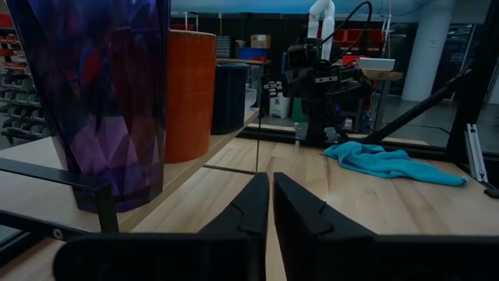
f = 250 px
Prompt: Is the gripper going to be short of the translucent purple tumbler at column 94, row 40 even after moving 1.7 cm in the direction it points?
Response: yes

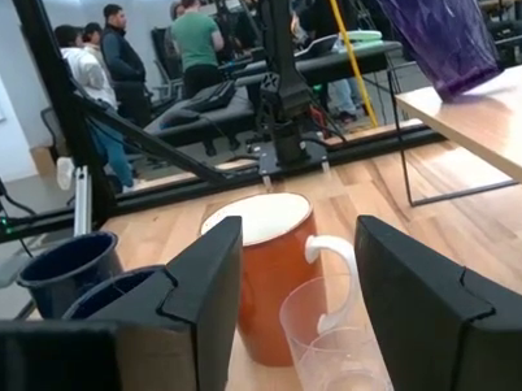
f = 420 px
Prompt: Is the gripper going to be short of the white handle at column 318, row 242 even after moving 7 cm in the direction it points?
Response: yes

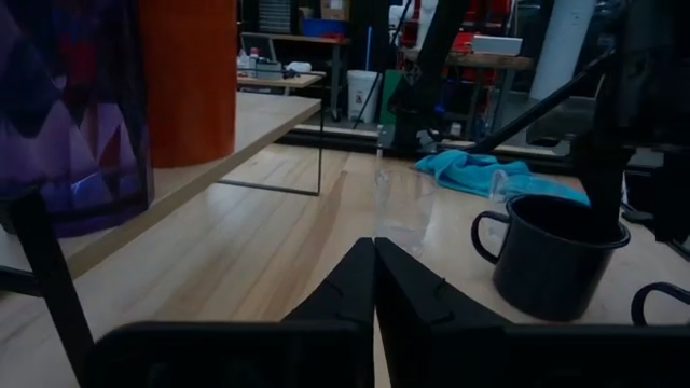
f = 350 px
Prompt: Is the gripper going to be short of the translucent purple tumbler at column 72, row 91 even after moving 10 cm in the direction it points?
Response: no

